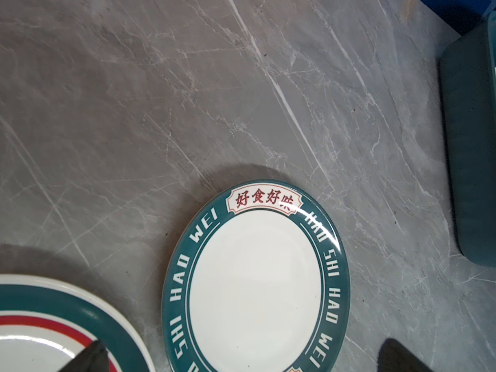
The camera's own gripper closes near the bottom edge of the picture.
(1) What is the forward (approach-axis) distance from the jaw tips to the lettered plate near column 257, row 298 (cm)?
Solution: 11.4 cm.
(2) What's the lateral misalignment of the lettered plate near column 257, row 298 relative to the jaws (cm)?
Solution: 1.0 cm right.
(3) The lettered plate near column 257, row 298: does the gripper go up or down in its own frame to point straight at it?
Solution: Down.
